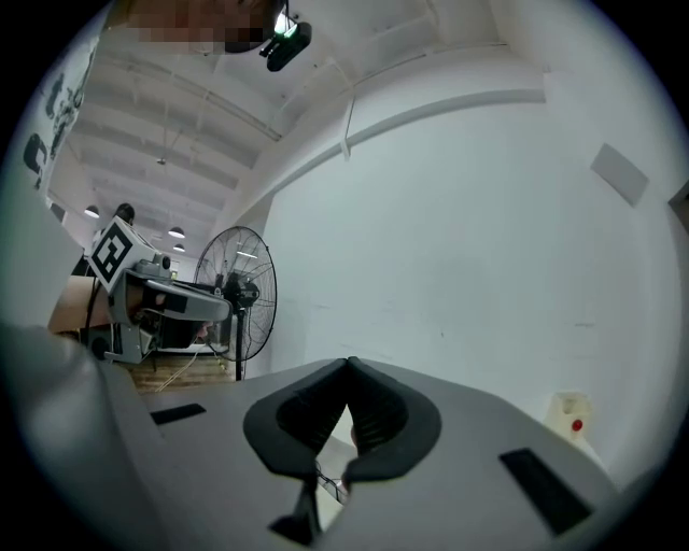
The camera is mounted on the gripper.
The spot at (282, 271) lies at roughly 1168 mm from the camera.
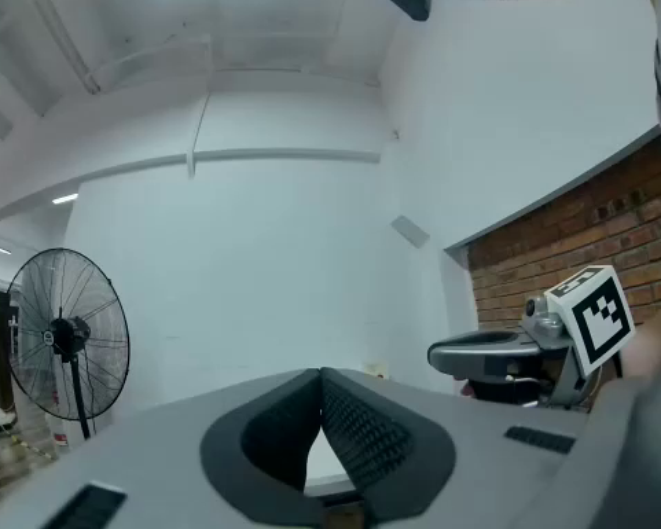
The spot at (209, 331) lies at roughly 942 mm from the camera.
